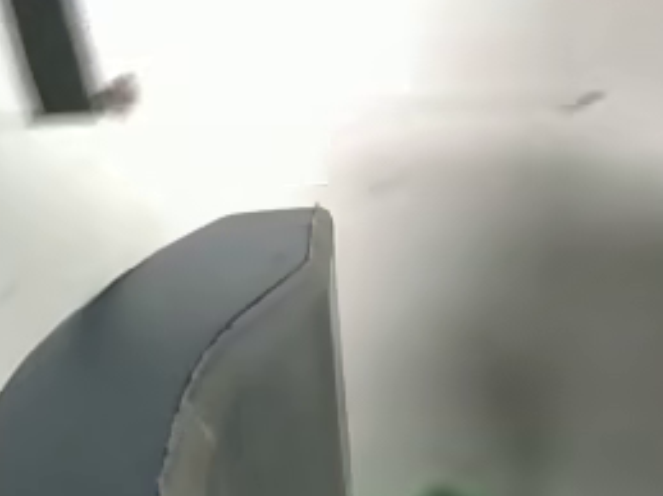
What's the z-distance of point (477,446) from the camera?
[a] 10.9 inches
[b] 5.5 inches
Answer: [a] 10.9 inches
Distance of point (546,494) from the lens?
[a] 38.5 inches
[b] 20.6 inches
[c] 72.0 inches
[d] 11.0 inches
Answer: [d] 11.0 inches
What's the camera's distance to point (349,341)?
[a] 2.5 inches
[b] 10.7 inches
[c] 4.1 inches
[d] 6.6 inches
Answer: [b] 10.7 inches
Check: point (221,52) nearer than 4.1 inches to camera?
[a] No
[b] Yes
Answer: [a] No
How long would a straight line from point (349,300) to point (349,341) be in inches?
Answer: 0.5 inches.
